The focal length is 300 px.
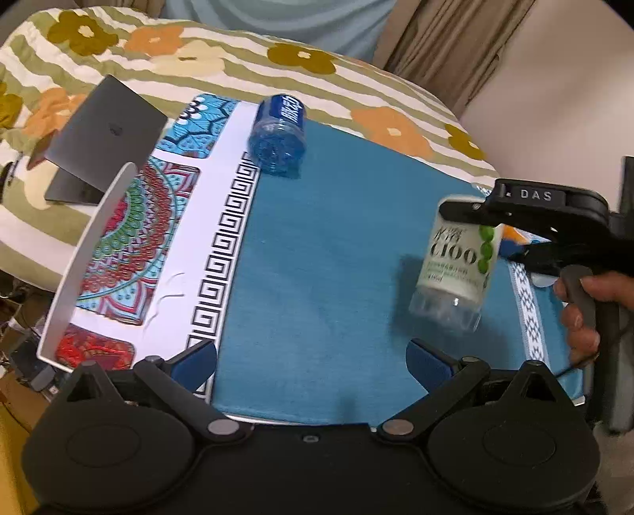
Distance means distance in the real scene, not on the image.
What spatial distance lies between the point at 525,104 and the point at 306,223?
1.265 metres

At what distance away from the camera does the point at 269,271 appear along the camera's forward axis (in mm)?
266

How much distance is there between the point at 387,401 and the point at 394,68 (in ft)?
5.223

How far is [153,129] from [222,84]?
0.282 metres

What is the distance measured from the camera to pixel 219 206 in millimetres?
280

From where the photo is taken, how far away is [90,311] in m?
0.187

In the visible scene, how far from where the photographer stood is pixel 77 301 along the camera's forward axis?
0.185m

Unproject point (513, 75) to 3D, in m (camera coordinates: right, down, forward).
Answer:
(0.931, -0.915, 0.870)

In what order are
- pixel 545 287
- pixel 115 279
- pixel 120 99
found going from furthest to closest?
pixel 120 99
pixel 545 287
pixel 115 279

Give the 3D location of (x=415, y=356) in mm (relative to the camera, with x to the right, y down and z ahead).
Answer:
(49, 37, 128)

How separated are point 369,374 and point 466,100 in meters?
1.573

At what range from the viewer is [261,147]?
0.293 meters

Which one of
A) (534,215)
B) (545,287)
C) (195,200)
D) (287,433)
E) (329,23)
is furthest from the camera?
(329,23)

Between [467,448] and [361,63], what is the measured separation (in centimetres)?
139.1

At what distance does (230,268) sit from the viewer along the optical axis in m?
0.255

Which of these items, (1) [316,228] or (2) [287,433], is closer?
(2) [287,433]

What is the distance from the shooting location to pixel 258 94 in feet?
2.326

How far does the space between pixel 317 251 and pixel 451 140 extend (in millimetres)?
950

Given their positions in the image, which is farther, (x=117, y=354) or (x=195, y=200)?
(x=195, y=200)

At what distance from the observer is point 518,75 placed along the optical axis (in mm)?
843

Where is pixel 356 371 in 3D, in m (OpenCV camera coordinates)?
(0.040, 0.083, 0.247)

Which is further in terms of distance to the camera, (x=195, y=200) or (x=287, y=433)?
(x=195, y=200)

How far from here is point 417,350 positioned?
0.415ft
